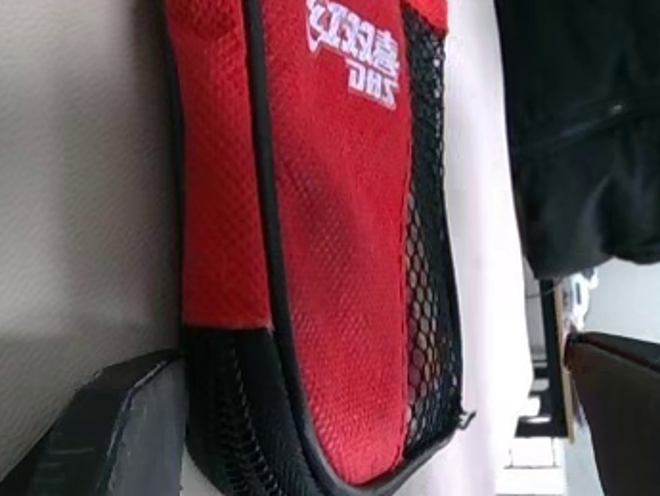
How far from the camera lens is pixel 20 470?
0.072 metres

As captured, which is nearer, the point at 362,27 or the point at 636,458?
the point at 636,458

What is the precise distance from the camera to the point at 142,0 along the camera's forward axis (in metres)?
0.109

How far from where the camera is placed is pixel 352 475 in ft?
0.426

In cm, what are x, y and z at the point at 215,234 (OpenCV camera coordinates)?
(-1.6, -0.2, 10.3)

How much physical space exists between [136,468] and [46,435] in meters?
0.010

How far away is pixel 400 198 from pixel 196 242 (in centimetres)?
7.6

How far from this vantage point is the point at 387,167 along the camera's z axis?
162mm

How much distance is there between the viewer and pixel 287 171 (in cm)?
11.1

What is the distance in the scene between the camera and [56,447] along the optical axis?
0.074 m

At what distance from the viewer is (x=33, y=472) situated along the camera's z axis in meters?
0.071

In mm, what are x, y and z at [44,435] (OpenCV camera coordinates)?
(-30, 20, 78)

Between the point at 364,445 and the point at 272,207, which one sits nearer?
the point at 272,207

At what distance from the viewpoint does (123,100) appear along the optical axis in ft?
0.342

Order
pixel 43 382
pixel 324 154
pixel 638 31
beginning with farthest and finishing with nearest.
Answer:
1. pixel 638 31
2. pixel 324 154
3. pixel 43 382

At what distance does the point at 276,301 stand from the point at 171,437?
2.3 centimetres

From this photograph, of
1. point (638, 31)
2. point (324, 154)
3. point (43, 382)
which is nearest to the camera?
point (43, 382)

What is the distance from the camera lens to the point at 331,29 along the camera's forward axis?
13.8cm

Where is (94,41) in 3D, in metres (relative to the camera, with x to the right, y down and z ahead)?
(-0.031, -0.027, 0.100)

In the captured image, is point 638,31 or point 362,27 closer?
point 362,27

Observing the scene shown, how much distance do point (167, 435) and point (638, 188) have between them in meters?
0.674

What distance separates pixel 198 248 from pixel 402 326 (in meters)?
0.070

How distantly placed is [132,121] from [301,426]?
0.049 metres
